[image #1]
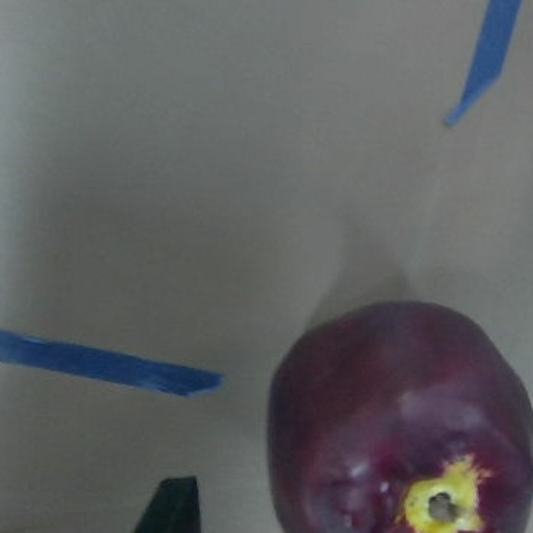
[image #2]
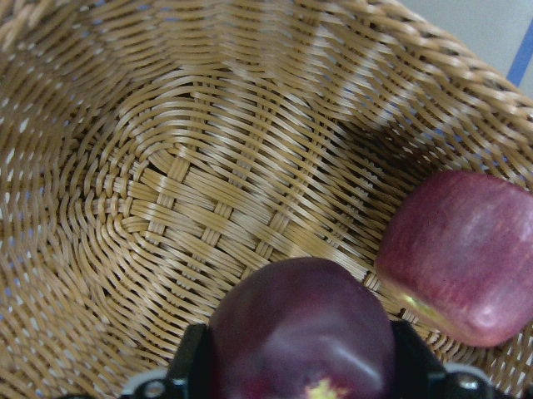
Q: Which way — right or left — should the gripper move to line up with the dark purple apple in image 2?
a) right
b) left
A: a)
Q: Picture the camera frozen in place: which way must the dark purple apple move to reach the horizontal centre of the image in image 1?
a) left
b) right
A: a)
